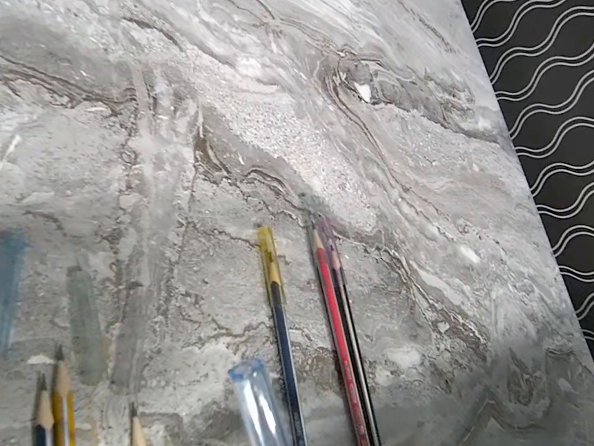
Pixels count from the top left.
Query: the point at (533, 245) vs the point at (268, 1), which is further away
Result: The point at (533, 245).
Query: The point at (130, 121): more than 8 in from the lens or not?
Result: Yes.
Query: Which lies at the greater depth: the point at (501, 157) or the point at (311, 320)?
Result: The point at (501, 157).
